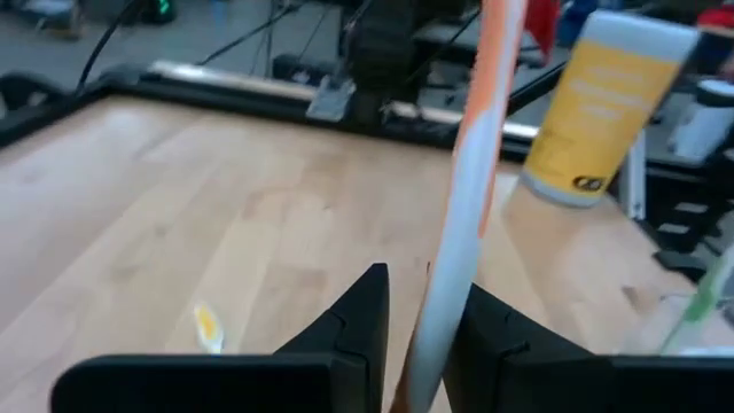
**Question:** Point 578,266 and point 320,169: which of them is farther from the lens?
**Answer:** point 320,169

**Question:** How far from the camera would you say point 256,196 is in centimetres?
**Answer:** ~38.3 centimetres

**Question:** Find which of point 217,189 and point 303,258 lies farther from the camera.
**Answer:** point 217,189

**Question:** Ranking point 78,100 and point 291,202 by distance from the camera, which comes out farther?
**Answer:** point 78,100

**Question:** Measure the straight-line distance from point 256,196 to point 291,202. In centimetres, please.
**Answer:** ~3.7 centimetres

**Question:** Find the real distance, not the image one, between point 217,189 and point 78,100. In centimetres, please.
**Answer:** ~25.7 centimetres

